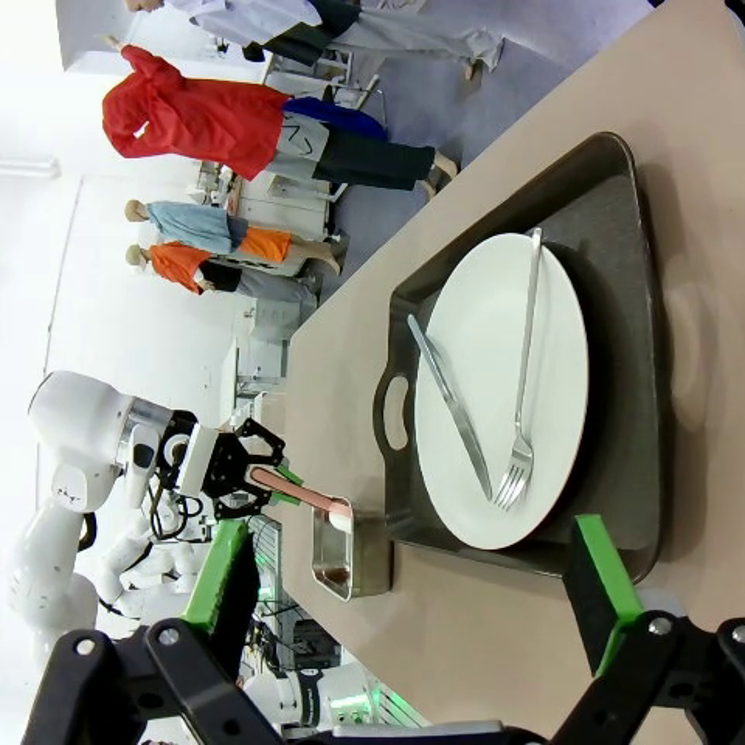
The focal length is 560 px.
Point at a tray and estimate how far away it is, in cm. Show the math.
Position in the image: (585, 205)
Endpoints: (521, 188), (521, 568)
Size in pixels = 568 - 188 = 380 px
Real size ≈ 29.6 cm
Distance from the camera = focal length · real size / size in pixels = 560 · 29.6 / 380 = 43.6 cm
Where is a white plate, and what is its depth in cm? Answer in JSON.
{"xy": [475, 326], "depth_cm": 50.7}
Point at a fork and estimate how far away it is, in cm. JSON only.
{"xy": [520, 464], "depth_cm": 42.4}
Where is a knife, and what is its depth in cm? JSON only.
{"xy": [430, 356], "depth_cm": 55.6}
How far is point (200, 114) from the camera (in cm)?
197.3
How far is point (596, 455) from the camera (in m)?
0.370
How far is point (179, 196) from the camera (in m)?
4.378
